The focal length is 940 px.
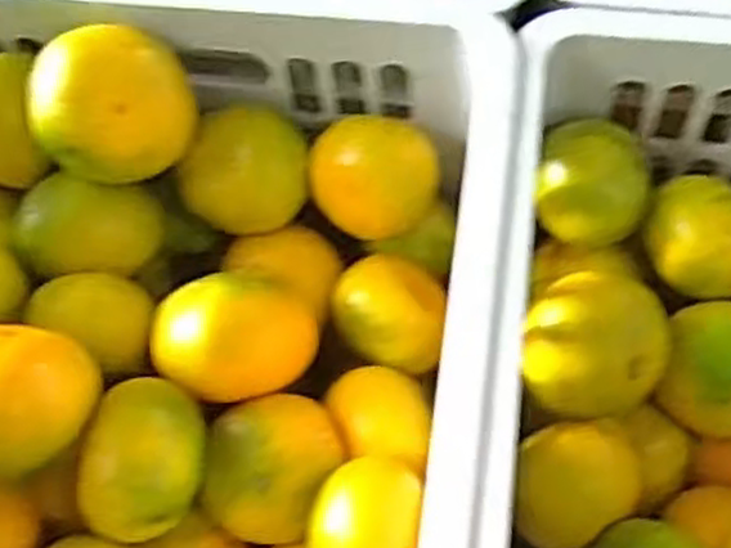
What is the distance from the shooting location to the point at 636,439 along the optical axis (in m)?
0.445

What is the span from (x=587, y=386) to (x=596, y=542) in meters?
0.072

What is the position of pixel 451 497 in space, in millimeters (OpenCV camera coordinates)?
(29, 77, 322)

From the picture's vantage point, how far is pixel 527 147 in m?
0.393

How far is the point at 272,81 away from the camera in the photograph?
47.3 cm

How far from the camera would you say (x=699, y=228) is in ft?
1.455

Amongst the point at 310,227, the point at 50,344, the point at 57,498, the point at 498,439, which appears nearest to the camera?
the point at 498,439

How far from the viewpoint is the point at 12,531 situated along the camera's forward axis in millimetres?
415

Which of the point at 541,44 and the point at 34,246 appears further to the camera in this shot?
the point at 34,246

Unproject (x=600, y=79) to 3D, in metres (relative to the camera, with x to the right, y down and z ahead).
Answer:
(0.112, -0.093, 0.445)

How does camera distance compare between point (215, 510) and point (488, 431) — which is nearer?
point (488, 431)

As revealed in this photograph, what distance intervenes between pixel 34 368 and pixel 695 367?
294 millimetres

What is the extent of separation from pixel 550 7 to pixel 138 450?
0.267 metres

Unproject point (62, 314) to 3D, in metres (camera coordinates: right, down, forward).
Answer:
(-0.140, 0.019, 0.441)

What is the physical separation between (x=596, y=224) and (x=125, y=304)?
228 millimetres

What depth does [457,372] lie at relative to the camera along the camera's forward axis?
0.344m

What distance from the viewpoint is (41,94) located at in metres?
0.433

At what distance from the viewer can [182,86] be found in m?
0.453

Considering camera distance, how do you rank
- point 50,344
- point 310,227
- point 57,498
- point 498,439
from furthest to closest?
point 310,227
point 57,498
point 50,344
point 498,439

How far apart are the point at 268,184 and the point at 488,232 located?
0.468 feet

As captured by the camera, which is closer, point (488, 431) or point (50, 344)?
point (488, 431)

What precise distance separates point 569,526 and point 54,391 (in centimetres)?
22.9

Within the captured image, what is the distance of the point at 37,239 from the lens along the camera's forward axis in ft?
1.535
